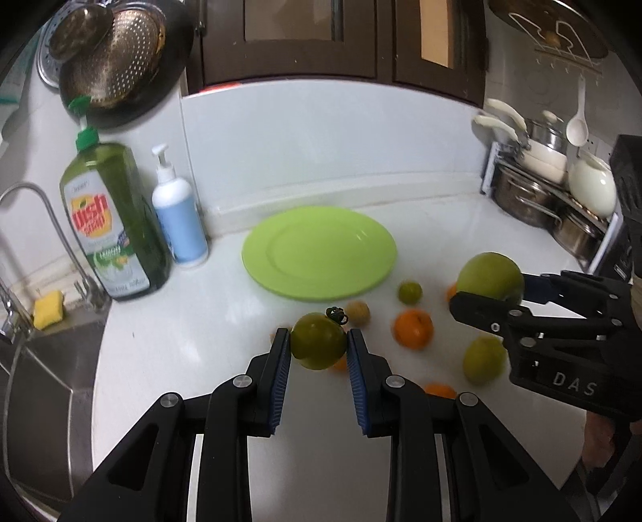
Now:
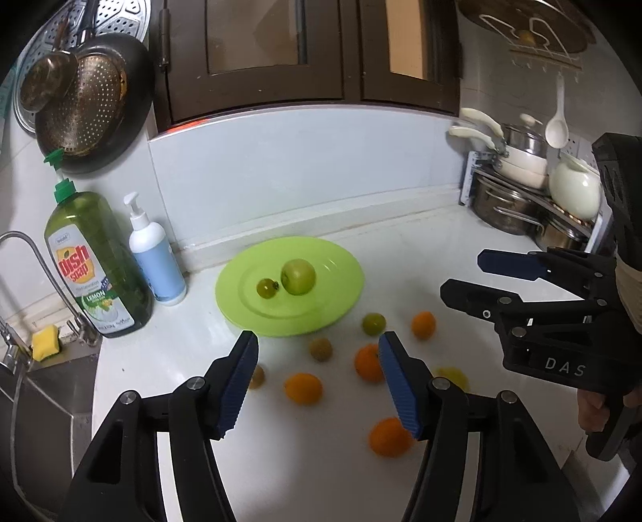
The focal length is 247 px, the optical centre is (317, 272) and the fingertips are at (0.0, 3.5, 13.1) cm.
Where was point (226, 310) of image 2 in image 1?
[254, 272]
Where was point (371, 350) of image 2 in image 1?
[412, 314]
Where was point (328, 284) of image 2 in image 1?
[360, 252]
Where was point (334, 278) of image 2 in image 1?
[366, 247]
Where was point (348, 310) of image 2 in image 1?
[381, 278]
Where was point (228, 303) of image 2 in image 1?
[256, 265]
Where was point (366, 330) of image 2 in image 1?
[402, 298]
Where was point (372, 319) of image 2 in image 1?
[409, 286]
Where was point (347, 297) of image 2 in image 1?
[380, 265]
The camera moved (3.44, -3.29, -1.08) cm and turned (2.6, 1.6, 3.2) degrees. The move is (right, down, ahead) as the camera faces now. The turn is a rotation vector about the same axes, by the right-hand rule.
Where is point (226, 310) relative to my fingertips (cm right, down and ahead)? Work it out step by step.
Match in image 1: (254, 272)
Lens distortion: too large to triangulate
Depth ≈ 31.4 cm
Right of the camera ≈ -12.2 cm
Down from the camera ≈ 5.1 cm
Offset = (right, down, depth) − fingertips = (-12.2, 5.1, 31.4) − (0.0, 3.5, 13.1) = (-12.2, 1.6, 18.3) cm
Would closing now pinch that exact spot? no
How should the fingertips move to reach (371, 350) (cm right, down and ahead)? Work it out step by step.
Match in image 1: (412, 314)
Lens distortion: too large to triangulate
Depth ≈ 24.2 cm
Right of the camera ≈ 5.5 cm
Down from the camera ≈ 8.0 cm
Offset = (right, down, depth) − fingertips = (5.5, 8.0, 24.2) − (0.0, 3.5, 13.1) = (5.5, 4.5, 11.1) cm
Would closing now pinch that exact spot? no
